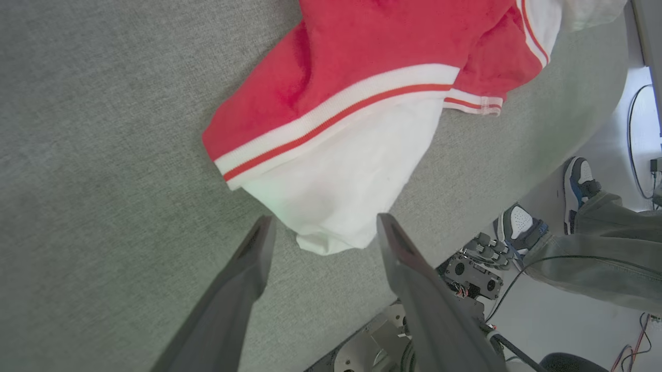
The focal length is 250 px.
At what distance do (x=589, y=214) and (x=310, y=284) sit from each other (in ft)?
3.76

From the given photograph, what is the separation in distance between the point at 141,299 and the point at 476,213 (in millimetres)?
251

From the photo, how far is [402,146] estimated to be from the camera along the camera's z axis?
150 millimetres

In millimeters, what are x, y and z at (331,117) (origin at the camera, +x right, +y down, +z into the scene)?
(1, -34, 138)

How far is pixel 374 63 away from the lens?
14.2 centimetres

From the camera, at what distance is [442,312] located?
0.07m

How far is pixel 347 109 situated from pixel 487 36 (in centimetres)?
15.3

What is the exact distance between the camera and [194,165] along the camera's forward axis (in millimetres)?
138

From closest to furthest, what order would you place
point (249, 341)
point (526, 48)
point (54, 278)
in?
1. point (54, 278)
2. point (249, 341)
3. point (526, 48)

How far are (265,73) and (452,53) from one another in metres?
0.12

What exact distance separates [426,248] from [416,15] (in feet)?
0.54

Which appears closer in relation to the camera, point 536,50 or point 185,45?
point 185,45

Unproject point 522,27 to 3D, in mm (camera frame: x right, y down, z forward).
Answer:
(172, -137, 219)

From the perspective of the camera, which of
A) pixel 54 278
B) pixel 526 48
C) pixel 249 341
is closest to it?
pixel 54 278

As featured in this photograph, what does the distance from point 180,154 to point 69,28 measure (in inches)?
3.13

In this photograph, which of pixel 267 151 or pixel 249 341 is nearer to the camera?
pixel 267 151

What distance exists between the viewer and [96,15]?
0.12 metres

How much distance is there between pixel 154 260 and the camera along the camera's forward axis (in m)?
0.14

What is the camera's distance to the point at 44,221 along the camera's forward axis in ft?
0.38

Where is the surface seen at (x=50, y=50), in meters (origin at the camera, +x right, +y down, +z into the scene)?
(-0.133, -0.062, 0.114)

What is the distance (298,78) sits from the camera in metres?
0.14

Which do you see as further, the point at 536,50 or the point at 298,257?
the point at 536,50

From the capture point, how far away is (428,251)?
20.7 cm
